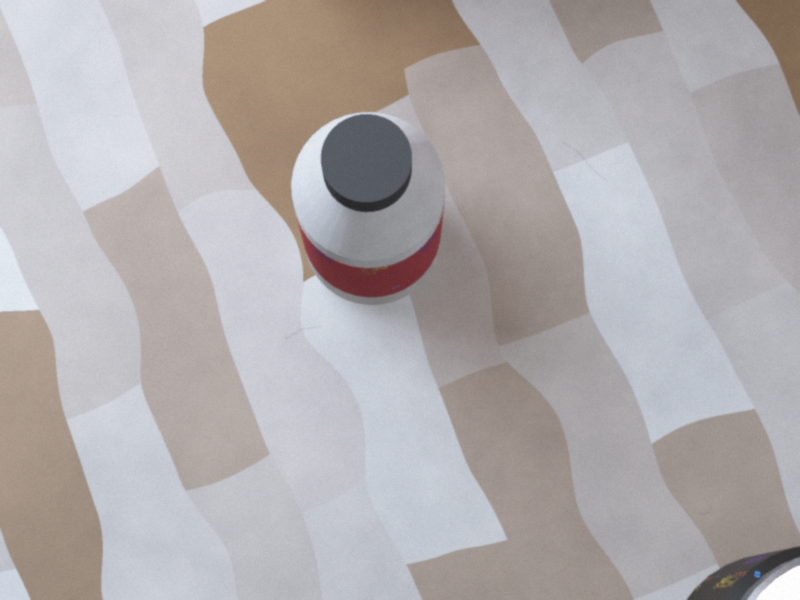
So how far away from us is pixel (x=294, y=526) in this picture? Round it.
=> 24 in, roughly.
how about the bottle at (x=369, y=206), is it farther than 9.9 in from the camera
=> yes
Quick one: depth of pixel (x=349, y=141)? Round it.
=> Depth: 21 in.
Can you estimate how far pixel (x=349, y=141) is from the bottle at (x=369, y=206)? Round it.
=> Around 1 in, point to point.
distance from camera to pixel (x=378, y=243)? Round it.
=> Maybe 22 in.
i need the depth for pixel (x=410, y=287)
Round it.
=> Approximately 24 in.
How far into the scene is pixel (x=98, y=419), counting from the camera? Round it.
=> Roughly 24 in from the viewpoint.
